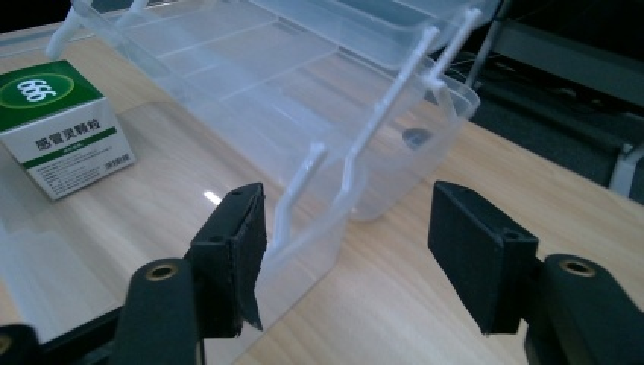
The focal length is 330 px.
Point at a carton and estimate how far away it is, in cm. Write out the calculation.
Pixel: (55, 114)
Edges: (29, 68), (85, 186)
Size in the image = √((85 − 29)² + (186 − 68)²) = 131 px
Actual size ≈ 11.6 cm
Depth = focal length × actual size / size in the image = 330 × 11.6 / 131 = 29.2 cm
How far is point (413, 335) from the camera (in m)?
0.247
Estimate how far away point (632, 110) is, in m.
1.768
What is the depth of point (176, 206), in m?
0.305
